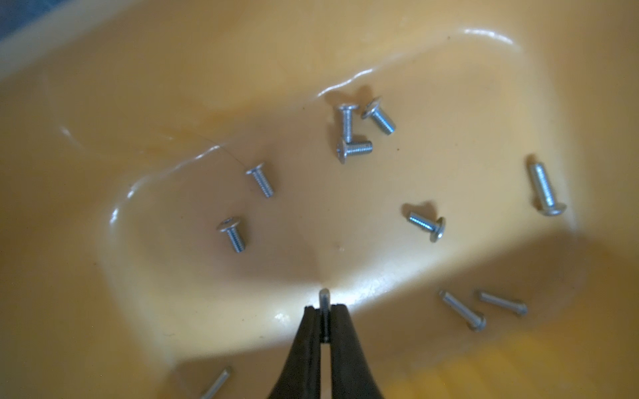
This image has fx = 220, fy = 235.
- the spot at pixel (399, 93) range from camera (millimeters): 98
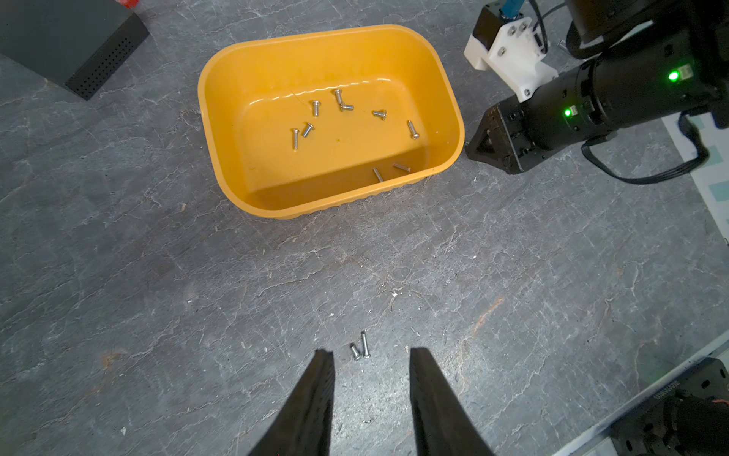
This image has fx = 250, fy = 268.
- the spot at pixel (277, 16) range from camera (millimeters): 329
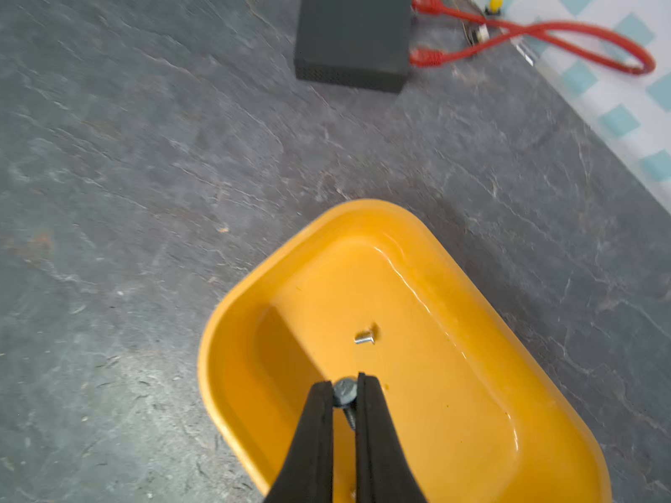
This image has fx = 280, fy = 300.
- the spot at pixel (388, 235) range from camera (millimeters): 237
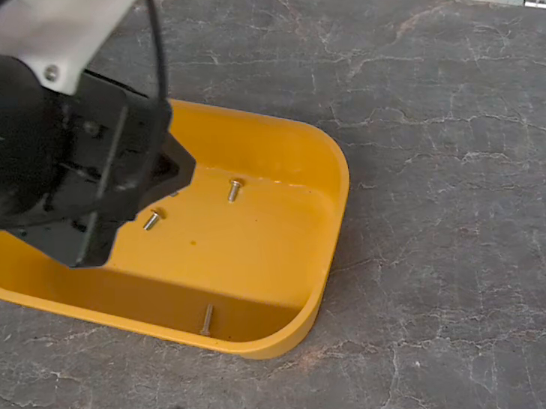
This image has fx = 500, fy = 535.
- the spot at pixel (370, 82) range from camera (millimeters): 481
